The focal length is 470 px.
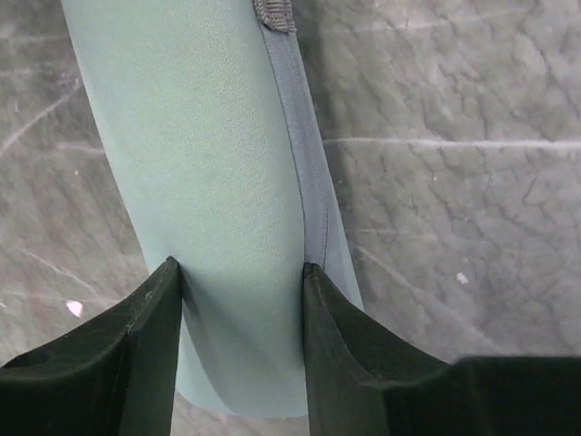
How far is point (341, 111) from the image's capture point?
0.577 feet

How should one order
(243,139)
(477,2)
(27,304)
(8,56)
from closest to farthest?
(243,139) < (477,2) < (8,56) < (27,304)

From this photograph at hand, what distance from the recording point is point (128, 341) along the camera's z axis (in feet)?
0.270

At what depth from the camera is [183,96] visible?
13.0 cm

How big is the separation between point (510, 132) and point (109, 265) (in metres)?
0.178

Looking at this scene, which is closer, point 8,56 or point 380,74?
point 380,74

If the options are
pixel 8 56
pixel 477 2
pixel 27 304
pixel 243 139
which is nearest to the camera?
pixel 243 139

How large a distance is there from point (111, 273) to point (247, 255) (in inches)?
4.35

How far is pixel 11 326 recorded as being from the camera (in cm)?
24.8

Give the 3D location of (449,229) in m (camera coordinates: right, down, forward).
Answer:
(0.057, 0.004, 0.173)

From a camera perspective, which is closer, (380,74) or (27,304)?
(380,74)

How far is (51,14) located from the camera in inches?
7.99

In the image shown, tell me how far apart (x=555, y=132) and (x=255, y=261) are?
0.351 ft

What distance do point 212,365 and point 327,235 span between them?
57mm

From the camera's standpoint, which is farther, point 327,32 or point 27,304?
point 27,304

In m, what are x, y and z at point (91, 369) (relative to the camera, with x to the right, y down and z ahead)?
(-0.028, 0.021, 0.065)

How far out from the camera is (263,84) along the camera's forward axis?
0.131 metres

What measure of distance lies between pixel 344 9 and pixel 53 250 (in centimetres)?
17.6

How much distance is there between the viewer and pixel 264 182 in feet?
0.442

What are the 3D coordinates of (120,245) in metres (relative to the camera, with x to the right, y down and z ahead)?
(-0.080, 0.013, 0.216)

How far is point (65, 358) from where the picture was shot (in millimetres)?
72

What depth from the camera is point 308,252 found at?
14.8 cm

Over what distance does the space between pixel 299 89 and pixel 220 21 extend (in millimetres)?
32
